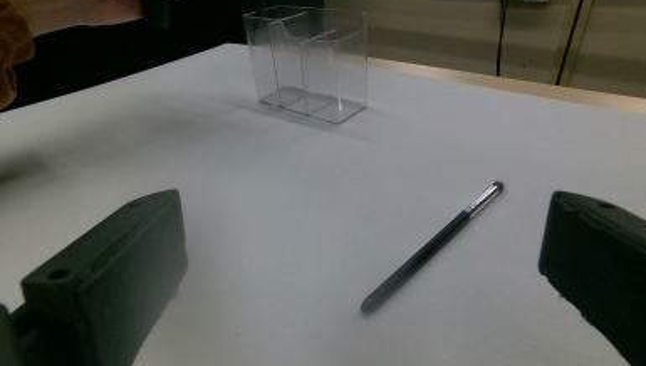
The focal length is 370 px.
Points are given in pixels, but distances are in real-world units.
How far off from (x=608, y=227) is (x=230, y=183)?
269 millimetres

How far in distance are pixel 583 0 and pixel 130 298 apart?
5.058 feet

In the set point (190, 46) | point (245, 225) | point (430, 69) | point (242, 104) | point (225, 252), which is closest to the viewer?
point (225, 252)

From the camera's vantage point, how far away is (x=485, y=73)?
4.715 ft

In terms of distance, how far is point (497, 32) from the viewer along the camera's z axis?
1.337 m

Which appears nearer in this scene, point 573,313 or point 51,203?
point 573,313

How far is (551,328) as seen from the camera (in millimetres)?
178

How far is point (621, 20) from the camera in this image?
3.737ft

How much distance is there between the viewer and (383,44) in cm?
162.2

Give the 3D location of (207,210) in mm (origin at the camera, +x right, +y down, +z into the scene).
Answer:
(-88, 21, 278)

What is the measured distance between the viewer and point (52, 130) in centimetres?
42.8

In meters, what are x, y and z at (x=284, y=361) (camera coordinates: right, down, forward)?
(-0.018, 0.086, 0.176)

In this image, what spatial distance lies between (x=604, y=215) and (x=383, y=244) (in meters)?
0.162

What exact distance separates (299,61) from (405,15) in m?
1.327

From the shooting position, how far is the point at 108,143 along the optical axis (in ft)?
1.262

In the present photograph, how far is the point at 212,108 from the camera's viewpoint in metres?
0.442

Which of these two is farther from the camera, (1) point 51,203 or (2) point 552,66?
(2) point 552,66

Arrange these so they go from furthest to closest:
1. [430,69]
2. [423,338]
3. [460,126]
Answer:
[430,69] > [460,126] > [423,338]

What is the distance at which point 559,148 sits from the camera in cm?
30.8

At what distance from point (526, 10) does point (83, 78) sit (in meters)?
1.396

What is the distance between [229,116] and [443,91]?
9.97 inches

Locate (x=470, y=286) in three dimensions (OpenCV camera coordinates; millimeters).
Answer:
(82, 57, 202)
